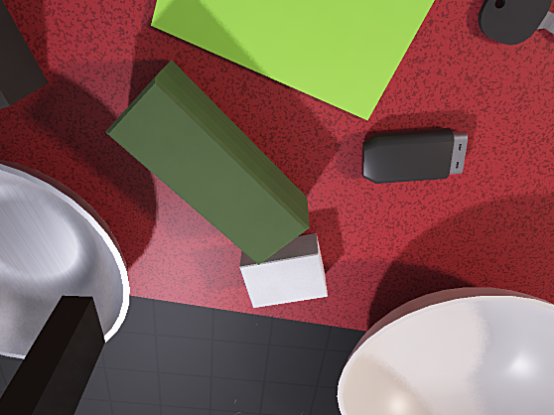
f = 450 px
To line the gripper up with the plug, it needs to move 49 mm to the right.
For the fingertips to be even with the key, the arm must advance 130 mm.
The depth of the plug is 205 mm.
